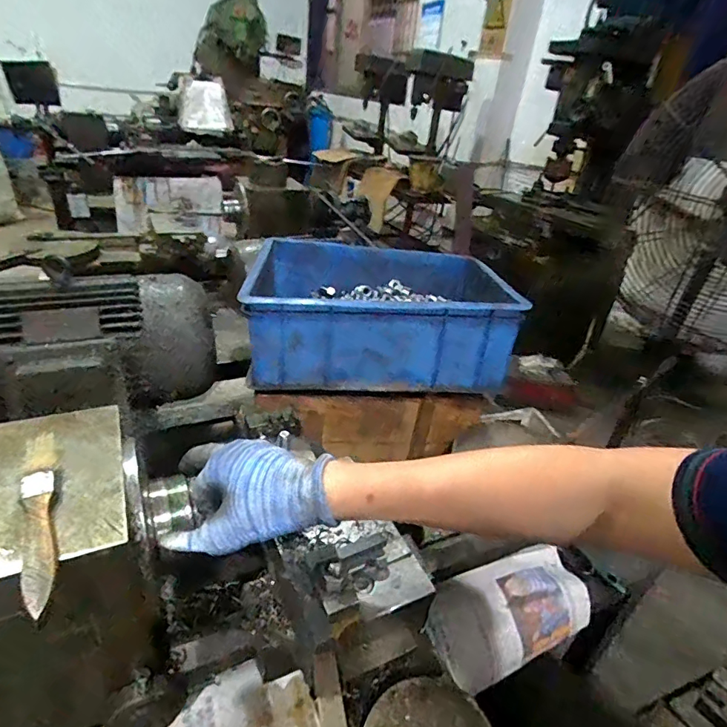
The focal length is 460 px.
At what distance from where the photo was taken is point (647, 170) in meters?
1.202

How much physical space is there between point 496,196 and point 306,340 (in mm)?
2046

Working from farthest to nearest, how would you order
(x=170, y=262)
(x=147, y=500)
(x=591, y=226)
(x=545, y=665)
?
(x=591, y=226) > (x=170, y=262) > (x=545, y=665) > (x=147, y=500)

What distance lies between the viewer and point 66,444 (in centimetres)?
35.9

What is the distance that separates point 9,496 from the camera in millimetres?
316

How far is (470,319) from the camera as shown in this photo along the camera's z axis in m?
0.640

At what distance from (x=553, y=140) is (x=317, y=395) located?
84.21 inches

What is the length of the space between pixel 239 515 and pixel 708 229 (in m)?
1.380

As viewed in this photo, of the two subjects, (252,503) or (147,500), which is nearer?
(252,503)

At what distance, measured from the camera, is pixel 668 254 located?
4.362 ft

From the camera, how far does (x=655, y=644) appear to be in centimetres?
140.5

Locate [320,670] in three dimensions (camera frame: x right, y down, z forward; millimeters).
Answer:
(-33, 234, 355)

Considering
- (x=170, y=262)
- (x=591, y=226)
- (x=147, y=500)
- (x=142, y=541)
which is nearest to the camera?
(x=142, y=541)

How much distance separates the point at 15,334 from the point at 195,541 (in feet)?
1.370

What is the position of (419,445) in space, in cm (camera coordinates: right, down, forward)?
(9.0, 13.2, 75.0)

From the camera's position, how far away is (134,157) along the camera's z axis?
2429mm

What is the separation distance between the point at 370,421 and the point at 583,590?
0.363m

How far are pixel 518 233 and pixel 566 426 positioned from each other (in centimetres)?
101.0

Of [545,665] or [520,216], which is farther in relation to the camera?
[520,216]

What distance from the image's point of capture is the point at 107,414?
402 mm

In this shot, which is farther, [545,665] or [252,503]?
[545,665]

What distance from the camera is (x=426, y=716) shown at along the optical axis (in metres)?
0.342

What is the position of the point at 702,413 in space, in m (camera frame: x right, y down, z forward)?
(1.702, 0.252, 2.336)
